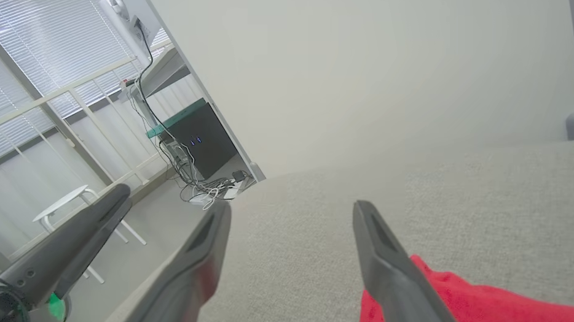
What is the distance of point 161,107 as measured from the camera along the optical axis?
2.55 metres

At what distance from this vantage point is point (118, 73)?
9.622ft

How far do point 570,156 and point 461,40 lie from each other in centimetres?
37.3

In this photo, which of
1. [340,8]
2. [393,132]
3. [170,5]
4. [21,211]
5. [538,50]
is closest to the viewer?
[538,50]

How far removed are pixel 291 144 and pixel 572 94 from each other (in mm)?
686

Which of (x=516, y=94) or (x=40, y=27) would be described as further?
(x=40, y=27)

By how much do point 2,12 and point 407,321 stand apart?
11.422ft

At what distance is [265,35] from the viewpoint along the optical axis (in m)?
0.82

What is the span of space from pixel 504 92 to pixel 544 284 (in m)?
0.51

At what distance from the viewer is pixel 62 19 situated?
2647mm

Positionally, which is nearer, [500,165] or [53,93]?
[500,165]

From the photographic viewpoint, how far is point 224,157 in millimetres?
2362

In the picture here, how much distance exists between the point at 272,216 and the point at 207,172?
6.438ft

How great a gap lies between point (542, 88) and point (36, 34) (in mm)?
3370

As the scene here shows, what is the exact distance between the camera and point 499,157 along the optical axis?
318mm

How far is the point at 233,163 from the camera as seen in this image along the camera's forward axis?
2.25 meters

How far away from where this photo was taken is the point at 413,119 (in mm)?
710

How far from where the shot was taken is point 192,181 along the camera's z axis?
2.24 meters

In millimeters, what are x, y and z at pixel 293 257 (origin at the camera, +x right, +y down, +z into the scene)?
(6, 105, 322)

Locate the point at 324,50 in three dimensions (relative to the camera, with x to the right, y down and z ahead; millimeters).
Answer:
(87, -262, 743)

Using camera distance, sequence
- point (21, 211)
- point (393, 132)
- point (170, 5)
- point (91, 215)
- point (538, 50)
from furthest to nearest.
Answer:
point (21, 211) → point (170, 5) → point (393, 132) → point (538, 50) → point (91, 215)

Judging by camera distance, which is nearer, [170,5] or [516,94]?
[516,94]

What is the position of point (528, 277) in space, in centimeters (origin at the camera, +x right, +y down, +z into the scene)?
(15.1, 7.3, 18.3)
